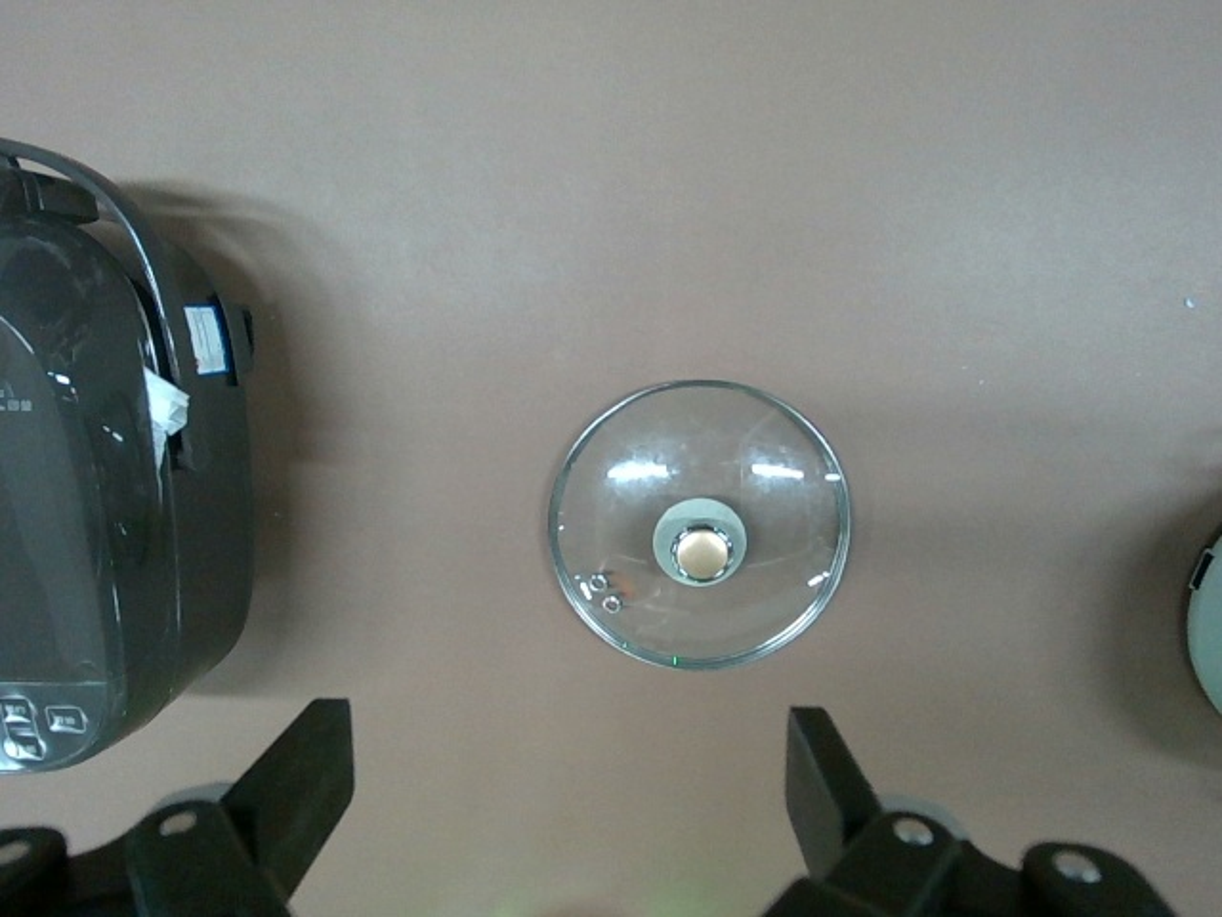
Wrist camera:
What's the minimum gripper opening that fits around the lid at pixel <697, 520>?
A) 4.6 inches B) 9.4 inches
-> B
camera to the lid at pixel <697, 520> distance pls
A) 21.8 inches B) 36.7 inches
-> A
